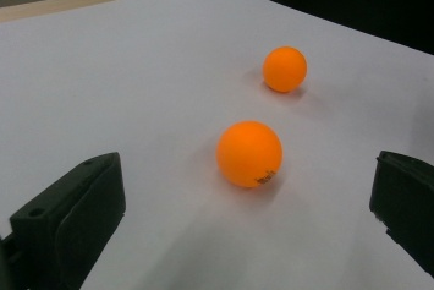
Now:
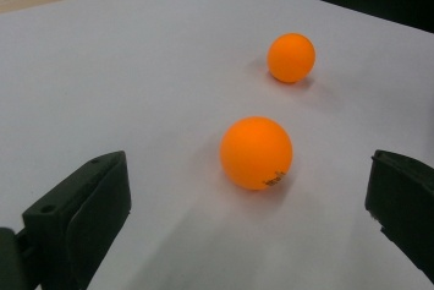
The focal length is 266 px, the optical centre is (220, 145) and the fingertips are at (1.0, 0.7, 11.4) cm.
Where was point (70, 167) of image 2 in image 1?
[66, 168]
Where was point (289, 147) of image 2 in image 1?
[279, 149]
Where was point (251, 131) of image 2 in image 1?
[245, 134]
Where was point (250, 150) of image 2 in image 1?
[244, 150]
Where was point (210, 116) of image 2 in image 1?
[208, 121]
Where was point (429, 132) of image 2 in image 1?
[411, 141]
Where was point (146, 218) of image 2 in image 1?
[142, 217]
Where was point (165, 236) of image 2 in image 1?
[162, 232]
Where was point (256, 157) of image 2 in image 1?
[249, 156]
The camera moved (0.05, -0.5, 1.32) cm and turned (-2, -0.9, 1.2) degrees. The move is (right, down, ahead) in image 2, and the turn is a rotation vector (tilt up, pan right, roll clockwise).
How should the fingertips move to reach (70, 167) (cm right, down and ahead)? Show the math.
In image 1: (66, 168)
Lens distortion: small
With the camera's turn undone = (66, 168) rotated by (2, 0.9, -1.2) degrees = (72, 162)
Parallax in y = 162 - 167 = -5 px, too small to triangulate
Depth by eye ≈ 15.4 cm
Right of the camera = (x - centre x) * depth / focal length = (70 - 220) * 15.4 / 266 = -8.7 cm
Down from the camera = (y - centre y) * depth / focal length = (167 - 145) * 15.4 / 266 = 1.3 cm
From the fingertips = (right, down, depth) - fingertips = (-8.7, 1.3, 15.4) - (1.0, 0.7, 11.4) = (-9.7, 0.6, 4.0) cm
Between the fingers? no
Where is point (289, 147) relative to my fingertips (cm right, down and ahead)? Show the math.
In image 1: (279, 149)
Lens distortion: small
With the camera's turn undone = (279, 149) rotated by (2, 0.9, -1.2) degrees = (283, 138)
Parallax in y = 138 - 147 = -9 px, too small to triangulate
Depth by eye ≈ 13.8 cm
Right of the camera = (x - centre x) * depth / focal length = (289 - 220) * 13.8 / 266 = 3.6 cm
Down from the camera = (y - centre y) * depth / focal length = (147 - 145) * 13.8 / 266 = 0.1 cm
From the fingertips = (right, down, depth) - fingertips = (3.6, 0.1, 13.8) - (1.0, 0.7, 11.4) = (2.6, -0.6, 2.4) cm
Between the fingers? no
